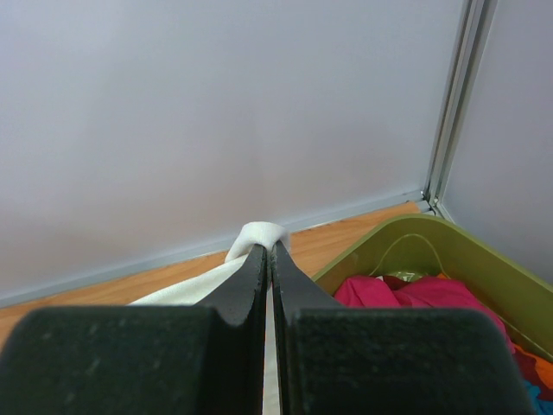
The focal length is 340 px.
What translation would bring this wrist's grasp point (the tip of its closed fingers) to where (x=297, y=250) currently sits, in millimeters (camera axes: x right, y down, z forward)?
(52, 70, 534)

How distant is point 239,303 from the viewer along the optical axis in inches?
3.20

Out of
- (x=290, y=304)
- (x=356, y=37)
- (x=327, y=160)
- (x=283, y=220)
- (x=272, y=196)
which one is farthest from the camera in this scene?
(x=283, y=220)

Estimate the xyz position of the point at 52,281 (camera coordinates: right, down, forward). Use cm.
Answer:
(-49.3, 16.9, 74.1)

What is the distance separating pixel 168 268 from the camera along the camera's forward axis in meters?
0.72

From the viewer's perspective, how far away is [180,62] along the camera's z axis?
0.45m

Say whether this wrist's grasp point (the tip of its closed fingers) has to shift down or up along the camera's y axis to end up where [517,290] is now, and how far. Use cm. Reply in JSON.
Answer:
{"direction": "down", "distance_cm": 8.7}

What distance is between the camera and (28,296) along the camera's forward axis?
739 millimetres

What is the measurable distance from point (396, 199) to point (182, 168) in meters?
0.45

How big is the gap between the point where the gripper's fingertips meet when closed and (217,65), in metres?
0.39

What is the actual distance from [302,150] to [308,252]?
0.21m

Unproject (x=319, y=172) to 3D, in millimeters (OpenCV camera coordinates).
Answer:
(89, -64, 639)

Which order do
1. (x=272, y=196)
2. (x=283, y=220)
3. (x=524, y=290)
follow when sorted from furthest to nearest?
1. (x=283, y=220)
2. (x=272, y=196)
3. (x=524, y=290)

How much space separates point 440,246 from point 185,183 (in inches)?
17.03

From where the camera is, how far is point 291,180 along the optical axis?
64.1 cm

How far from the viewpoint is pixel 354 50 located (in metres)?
0.48

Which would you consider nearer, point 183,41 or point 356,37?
point 183,41

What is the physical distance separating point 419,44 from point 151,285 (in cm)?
65.3

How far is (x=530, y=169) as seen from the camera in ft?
1.46

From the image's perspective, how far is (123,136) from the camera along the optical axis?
0.51 m

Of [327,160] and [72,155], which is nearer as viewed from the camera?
[72,155]

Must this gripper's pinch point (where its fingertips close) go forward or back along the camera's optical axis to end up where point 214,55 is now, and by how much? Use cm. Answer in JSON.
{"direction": "forward", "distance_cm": 30.2}

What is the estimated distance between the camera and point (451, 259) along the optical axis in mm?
491

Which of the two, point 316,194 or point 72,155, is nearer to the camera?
point 72,155

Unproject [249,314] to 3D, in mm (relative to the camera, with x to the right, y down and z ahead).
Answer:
(-5, 23, 73)

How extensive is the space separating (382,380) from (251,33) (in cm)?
47.6

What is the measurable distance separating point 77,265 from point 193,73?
51.0 centimetres
